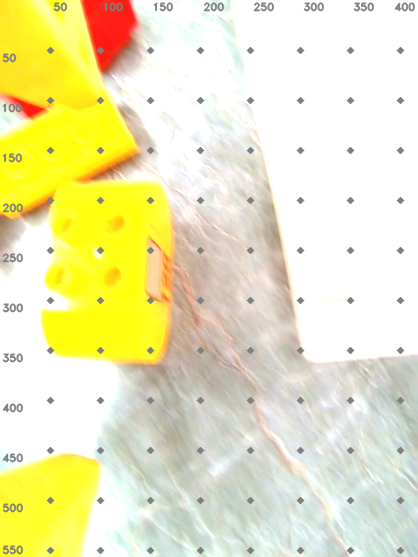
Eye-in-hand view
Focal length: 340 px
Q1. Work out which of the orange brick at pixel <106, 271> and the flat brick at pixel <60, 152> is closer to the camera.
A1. The orange brick sits closer.

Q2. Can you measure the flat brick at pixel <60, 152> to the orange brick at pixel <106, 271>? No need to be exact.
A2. Estimated: 73 mm.

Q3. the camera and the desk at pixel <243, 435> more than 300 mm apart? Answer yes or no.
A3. no

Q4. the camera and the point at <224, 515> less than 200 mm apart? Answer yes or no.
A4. yes

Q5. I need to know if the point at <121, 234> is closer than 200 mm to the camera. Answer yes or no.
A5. yes

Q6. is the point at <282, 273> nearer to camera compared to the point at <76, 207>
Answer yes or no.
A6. no

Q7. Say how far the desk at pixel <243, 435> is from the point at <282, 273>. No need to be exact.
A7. The distance is about 62 mm.

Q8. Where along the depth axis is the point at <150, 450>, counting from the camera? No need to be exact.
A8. Its depth is about 125 mm.

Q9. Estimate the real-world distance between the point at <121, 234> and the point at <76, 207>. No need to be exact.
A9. Roughly 20 mm in a straight line.

